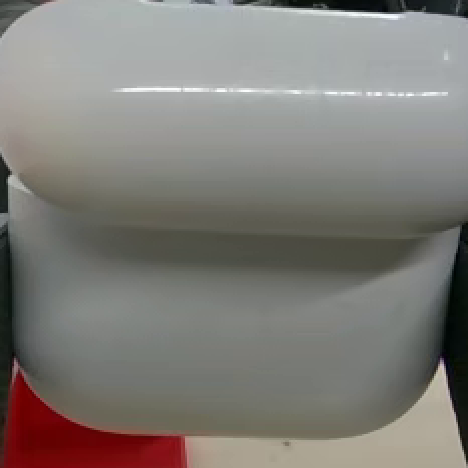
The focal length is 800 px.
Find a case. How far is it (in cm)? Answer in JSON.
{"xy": [248, 231], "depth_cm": 8.1}
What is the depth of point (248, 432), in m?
0.093
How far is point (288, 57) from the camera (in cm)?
7.8
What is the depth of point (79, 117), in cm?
7.6
